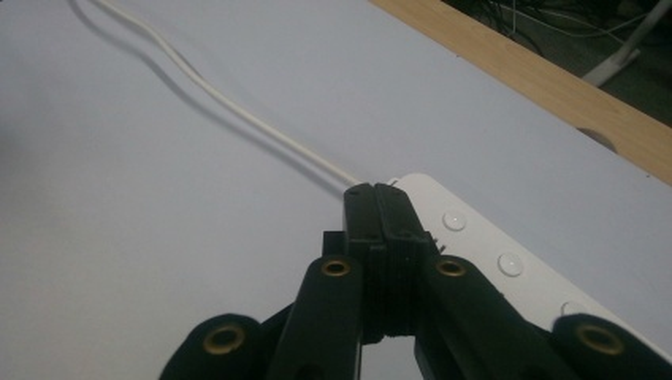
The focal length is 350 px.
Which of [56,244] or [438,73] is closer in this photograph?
[56,244]

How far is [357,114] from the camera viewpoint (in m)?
0.31

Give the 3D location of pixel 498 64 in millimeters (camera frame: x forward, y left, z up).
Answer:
(355, -170, 132)

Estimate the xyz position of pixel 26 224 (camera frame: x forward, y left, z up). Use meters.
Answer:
(0.250, 0.226, -0.024)

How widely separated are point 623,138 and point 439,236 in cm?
22.0

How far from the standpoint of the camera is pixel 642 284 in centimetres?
23.0

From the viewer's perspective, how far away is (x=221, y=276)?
23.3 centimetres

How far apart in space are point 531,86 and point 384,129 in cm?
16.3

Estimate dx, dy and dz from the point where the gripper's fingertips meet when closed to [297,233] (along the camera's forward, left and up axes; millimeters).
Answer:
(136, 36, -23)

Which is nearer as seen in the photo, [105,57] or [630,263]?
[630,263]

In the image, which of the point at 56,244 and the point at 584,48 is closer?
the point at 56,244

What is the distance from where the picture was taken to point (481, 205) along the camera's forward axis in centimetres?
26.0

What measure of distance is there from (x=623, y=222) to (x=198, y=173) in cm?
32.5

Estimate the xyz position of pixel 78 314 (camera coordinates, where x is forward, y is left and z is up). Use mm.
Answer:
(218, 164, -79)

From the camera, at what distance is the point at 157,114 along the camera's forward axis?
0.31 m

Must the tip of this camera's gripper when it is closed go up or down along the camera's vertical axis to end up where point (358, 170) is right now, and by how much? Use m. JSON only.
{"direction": "up", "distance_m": 0.025}

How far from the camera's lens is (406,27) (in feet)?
1.22

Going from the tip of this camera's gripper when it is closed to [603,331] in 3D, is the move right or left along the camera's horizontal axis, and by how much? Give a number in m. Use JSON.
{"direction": "right", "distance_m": 0.036}

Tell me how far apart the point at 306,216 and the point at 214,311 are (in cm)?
8.9

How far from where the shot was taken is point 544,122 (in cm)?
30.2

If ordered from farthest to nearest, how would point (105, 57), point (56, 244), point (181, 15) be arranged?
point (181, 15) → point (105, 57) → point (56, 244)

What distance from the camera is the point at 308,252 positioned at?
24.1 cm

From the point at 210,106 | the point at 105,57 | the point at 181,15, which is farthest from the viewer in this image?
the point at 181,15

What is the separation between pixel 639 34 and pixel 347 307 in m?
1.81

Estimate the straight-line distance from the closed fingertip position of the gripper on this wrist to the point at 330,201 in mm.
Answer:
150

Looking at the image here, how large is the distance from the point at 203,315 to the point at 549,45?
1721 mm

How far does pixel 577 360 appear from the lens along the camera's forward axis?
53 millimetres
